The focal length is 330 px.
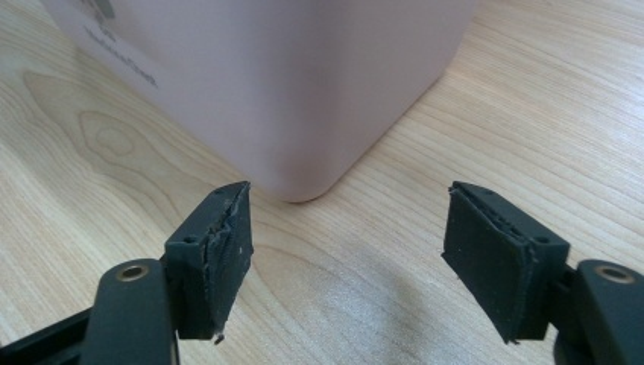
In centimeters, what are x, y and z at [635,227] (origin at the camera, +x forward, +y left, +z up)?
(14.5, -13.9, -2.0)

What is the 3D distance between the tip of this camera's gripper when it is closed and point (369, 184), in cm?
4.8

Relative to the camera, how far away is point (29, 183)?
0.158 m

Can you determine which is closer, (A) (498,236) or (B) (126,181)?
(A) (498,236)

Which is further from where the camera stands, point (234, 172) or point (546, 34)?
point (546, 34)

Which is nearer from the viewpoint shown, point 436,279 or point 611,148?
point 436,279

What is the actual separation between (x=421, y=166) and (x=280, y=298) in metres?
0.092

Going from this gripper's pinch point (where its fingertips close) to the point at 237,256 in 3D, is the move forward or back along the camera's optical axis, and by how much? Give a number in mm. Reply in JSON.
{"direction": "back", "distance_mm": 28}

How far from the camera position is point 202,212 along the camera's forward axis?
78mm

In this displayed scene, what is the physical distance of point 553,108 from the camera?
18.6 centimetres

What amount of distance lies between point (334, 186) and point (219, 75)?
0.082m

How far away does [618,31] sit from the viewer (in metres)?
0.228

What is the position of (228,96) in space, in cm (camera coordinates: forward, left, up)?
(9.5, 2.7, 2.5)

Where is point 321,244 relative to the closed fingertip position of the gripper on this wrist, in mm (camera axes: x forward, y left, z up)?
(29, 9, -20)

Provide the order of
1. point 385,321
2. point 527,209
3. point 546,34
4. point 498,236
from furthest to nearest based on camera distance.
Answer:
point 546,34 → point 527,209 → point 385,321 → point 498,236

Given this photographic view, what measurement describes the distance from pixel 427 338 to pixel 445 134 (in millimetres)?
103

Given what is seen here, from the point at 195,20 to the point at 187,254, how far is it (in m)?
0.056

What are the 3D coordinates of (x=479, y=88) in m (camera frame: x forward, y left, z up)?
(0.195, -0.093, 0.055)

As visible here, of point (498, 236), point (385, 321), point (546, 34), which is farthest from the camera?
point (546, 34)

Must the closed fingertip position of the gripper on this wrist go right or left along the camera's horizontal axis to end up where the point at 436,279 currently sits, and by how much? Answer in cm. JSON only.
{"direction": "right", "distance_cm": 3.8}

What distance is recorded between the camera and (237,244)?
0.084 m

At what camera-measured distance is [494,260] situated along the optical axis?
7.6cm

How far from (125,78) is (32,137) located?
5.7 centimetres

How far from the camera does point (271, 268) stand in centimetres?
13.6

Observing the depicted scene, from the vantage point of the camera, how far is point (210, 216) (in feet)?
0.250

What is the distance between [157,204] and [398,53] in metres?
0.122

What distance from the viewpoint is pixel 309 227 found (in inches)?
5.74
